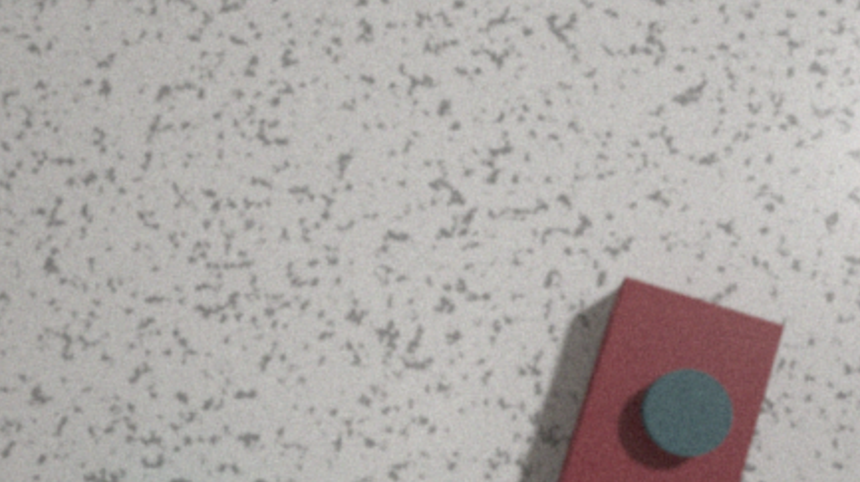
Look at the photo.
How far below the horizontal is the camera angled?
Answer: Approximately 74 deg.
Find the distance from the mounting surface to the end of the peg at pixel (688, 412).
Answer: Approximately 6 millimeters.
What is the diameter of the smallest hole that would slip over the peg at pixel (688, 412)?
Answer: Approximately 18 millimeters.
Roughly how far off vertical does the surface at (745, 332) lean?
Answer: Approximately 90 deg.
